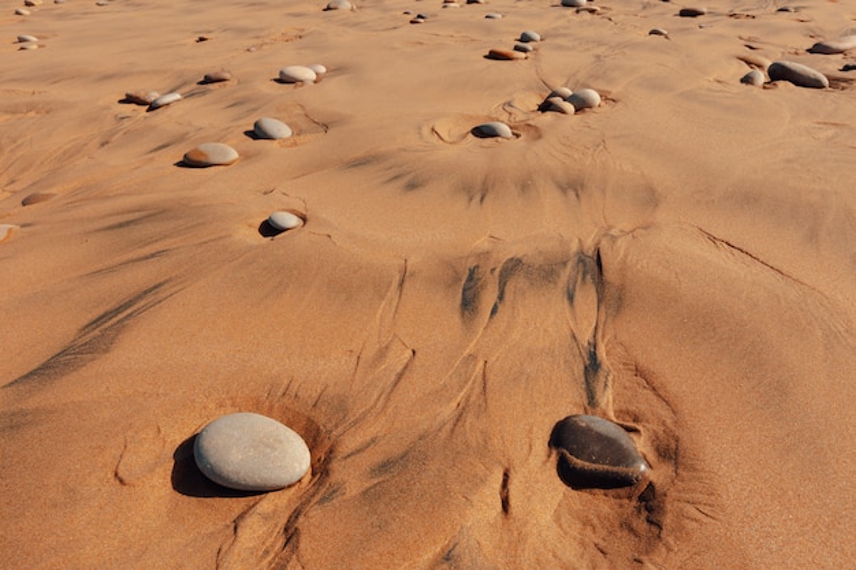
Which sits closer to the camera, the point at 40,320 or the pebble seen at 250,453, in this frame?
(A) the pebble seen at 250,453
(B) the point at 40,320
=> A
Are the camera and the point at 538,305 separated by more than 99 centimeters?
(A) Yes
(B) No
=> B
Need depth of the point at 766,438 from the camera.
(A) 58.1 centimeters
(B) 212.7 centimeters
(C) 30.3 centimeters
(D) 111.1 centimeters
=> A
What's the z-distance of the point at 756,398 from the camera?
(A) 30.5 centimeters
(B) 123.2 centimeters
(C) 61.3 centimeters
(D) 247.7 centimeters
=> C
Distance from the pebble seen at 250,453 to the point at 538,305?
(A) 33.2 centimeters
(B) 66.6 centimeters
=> A
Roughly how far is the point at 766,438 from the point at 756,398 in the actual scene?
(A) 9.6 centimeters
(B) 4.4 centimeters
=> B
